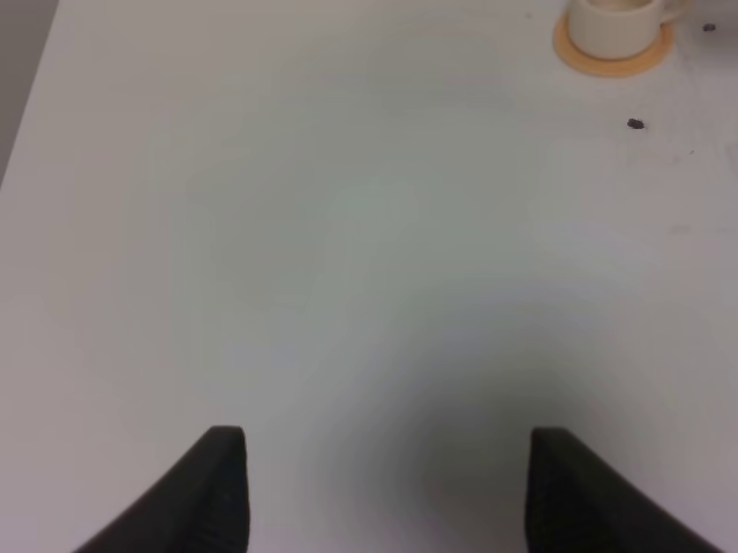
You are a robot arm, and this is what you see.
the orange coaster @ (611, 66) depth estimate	0.404m
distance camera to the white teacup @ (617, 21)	0.382m
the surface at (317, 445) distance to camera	0.335m
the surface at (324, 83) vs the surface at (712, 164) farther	the surface at (324, 83)
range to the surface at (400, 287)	0.366m
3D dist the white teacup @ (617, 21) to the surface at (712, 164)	0.092m
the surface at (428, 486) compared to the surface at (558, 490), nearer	the surface at (558, 490)
